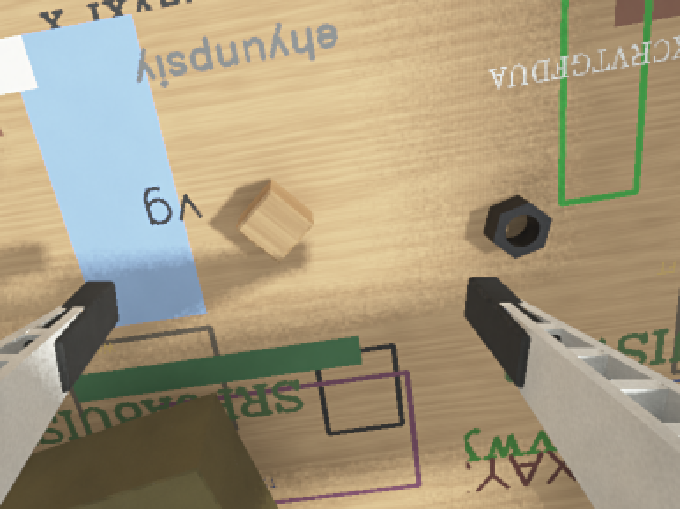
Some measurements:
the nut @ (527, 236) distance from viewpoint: 191 millimetres
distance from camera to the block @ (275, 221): 166 millimetres
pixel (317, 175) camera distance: 179 millimetres
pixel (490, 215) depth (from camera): 189 millimetres
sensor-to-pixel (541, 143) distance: 183 millimetres
